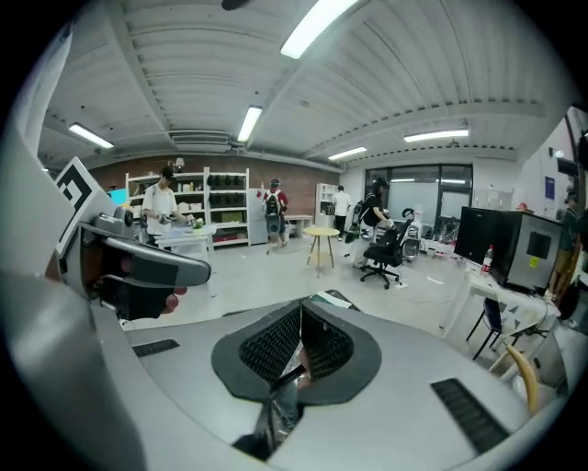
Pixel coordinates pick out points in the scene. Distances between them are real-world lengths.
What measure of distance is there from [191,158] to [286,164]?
279.1 cm

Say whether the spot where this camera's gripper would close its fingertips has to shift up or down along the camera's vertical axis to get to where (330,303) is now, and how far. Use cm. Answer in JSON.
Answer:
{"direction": "down", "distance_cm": 23.5}

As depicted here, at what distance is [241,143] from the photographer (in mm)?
3062

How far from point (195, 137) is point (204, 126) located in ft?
1.05

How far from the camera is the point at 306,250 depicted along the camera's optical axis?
3.30 metres

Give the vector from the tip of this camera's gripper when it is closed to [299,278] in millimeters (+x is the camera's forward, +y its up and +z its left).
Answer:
(1997, -633, -3)

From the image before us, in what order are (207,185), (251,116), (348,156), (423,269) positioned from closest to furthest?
(251,116)
(423,269)
(207,185)
(348,156)

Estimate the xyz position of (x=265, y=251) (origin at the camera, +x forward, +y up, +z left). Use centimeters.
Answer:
(319.1, -40.9, 82.8)

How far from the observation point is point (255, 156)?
3491 millimetres

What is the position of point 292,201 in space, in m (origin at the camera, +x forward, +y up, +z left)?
(4.583, 1.087, 0.256)

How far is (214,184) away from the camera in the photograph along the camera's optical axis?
2.83 m

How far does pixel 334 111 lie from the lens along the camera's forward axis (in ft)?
6.66

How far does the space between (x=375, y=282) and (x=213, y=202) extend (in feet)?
11.90

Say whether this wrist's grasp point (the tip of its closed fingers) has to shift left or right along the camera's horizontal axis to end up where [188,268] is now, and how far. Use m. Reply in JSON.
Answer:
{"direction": "left", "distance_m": 0.103}

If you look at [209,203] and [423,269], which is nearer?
[423,269]

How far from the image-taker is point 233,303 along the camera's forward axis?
1.47m

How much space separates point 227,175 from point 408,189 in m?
5.06

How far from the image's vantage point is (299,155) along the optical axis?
4.36m

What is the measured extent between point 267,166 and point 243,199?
1.40 meters

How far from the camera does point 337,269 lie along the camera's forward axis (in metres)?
2.37

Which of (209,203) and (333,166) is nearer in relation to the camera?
(209,203)

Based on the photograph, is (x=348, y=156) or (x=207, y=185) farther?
(x=348, y=156)

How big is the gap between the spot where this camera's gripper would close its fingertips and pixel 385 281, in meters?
2.33

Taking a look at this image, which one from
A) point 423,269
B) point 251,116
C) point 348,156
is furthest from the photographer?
point 348,156

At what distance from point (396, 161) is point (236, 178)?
4682 mm

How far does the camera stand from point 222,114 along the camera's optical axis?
1.94m

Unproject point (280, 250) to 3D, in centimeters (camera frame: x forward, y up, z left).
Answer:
(329.0, -39.5, 46.9)
